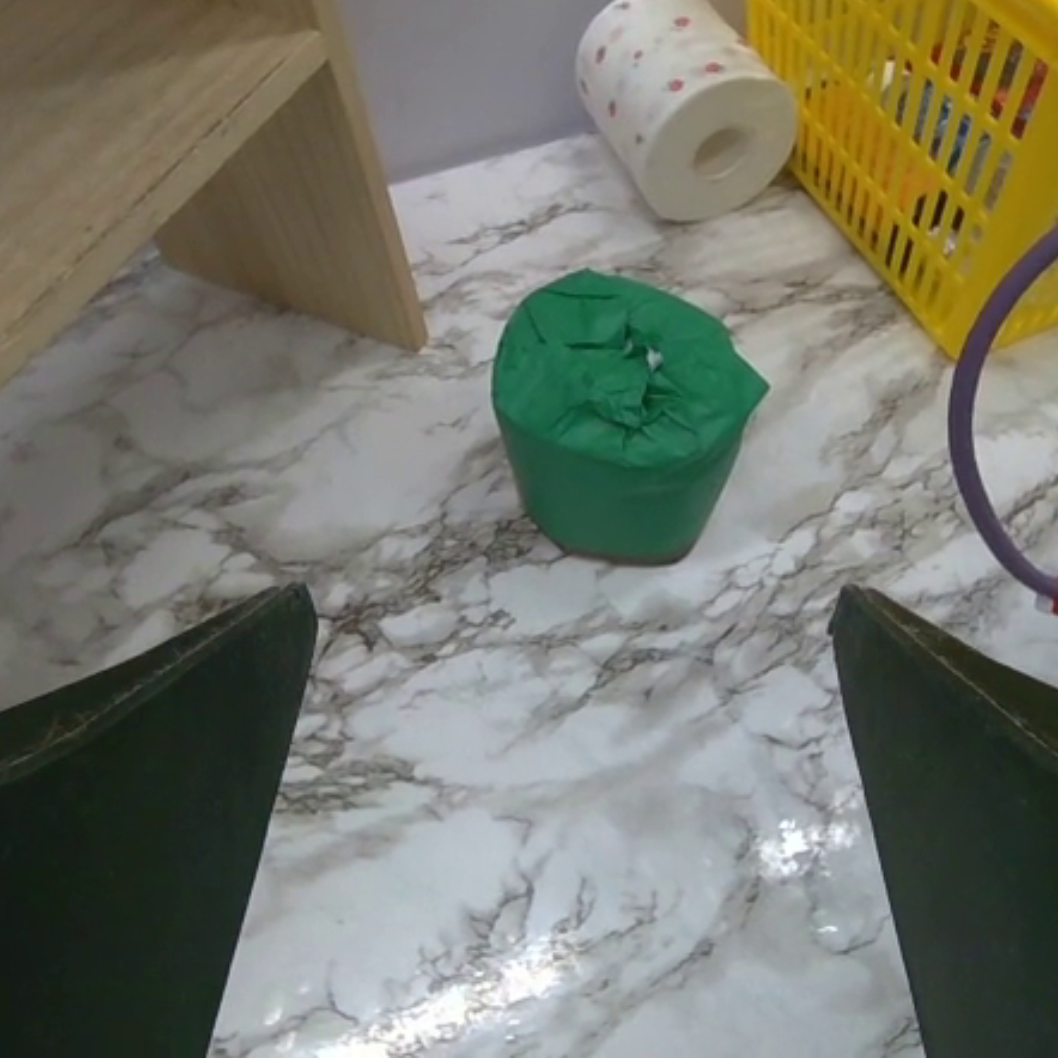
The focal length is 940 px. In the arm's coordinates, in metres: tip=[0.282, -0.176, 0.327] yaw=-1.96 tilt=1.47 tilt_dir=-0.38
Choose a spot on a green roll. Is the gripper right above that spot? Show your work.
Green roll: pixel (628, 398)
Going straight down, the gripper lands at: (607, 940)
Offset right in the image ≈ 0.010 m
Offset up in the image ≈ 0.191 m
Image right, in the arm's axes = (cos(yaw), sin(yaw)) = (cos(-1.96), sin(-1.96)) = (-0.379, -0.925)
Image up, in the arm's axes = (-sin(yaw), cos(yaw)) = (0.925, -0.379)
Move = offset right * image right + offset up * image up = 0.010 * (-0.379, -0.925) + 0.191 * (0.925, -0.379) = (0.173, -0.082) m
New position = tip + move = (0.282, -0.176) + (0.173, -0.082) = (0.455, -0.258) m
Length of the move = sqrt(0.173^2 + (-0.082)^2) = 0.191 m
Lined up (within 0.02 m)? 0.191 >= 0.02, so no
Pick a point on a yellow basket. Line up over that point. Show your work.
Yellow basket: pixel (973, 99)
Going straight down, the gripper lands at: (607, 940)
Offset right in the image ≈ 0.175 m
Offset up in the image ≈ 0.335 m
Image right, in the arm's axes = (cos(yaw), sin(yaw)) = (cos(-1.96), sin(-1.96)) = (-0.379, -0.925)
Image up, in the arm's axes = (-sin(yaw), cos(yaw)) = (0.925, -0.379)
Move = offset right * image right + offset up * image up = 0.175 * (-0.379, -0.925) + 0.335 * (0.925, -0.379) = (0.244, -0.289) m
New position = tip + move = (0.282, -0.176) + (0.244, -0.289) = (0.526, -0.465) m
Length of the move = sqrt(0.244^2 + (-0.289)^2) = 0.378 m
Lined up before moving (within 0.02 m)? 0.378 >= 0.02, so no
